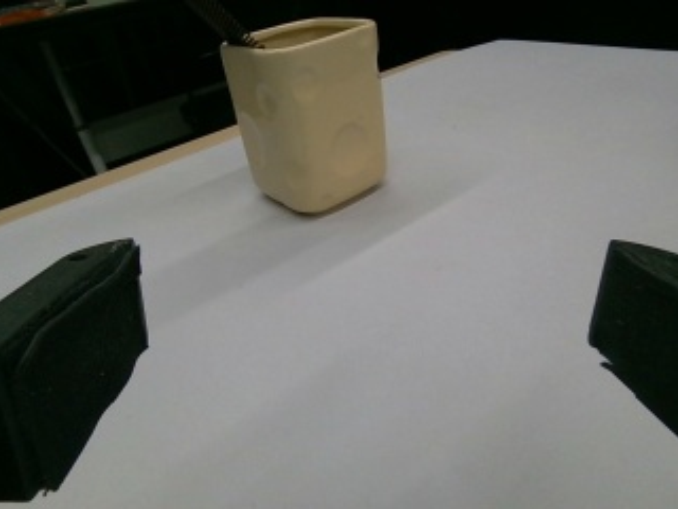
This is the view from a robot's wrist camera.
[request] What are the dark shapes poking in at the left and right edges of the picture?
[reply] They are the dark fingers of the gripper.
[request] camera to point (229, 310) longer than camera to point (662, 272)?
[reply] yes
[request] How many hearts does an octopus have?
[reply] An octopus has three hearts.
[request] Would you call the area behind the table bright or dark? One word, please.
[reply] Dark
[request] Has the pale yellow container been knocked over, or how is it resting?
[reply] Standing upright
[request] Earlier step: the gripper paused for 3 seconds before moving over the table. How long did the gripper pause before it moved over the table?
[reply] It paused for 3 seconds.
